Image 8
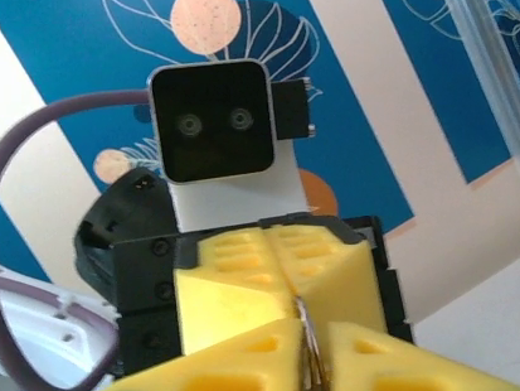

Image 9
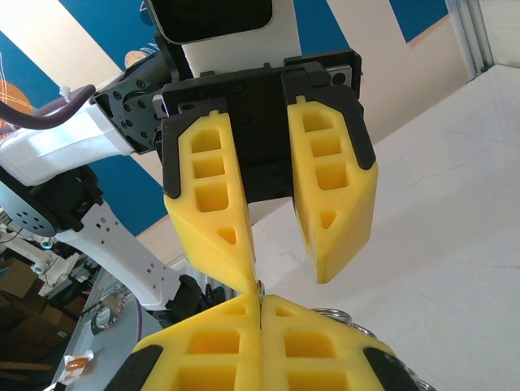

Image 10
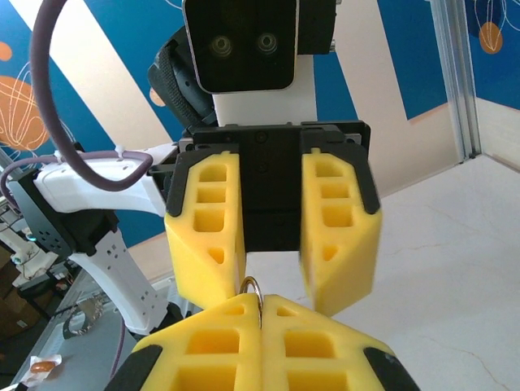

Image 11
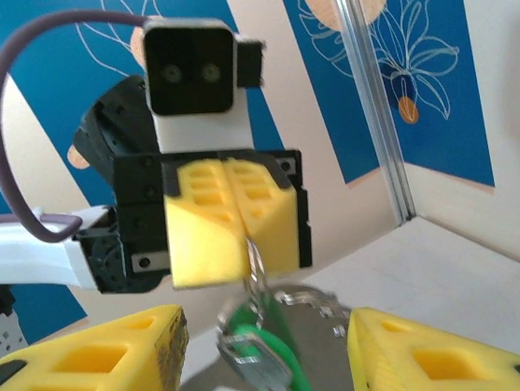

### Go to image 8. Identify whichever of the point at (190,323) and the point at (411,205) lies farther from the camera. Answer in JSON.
{"answer": "point at (411,205)"}

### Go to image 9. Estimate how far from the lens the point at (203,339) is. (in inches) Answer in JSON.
{"answer_in": 3}

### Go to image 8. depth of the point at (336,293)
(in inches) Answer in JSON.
{"answer_in": 4}

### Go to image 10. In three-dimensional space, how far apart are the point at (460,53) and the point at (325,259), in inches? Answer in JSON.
{"answer_in": 30}

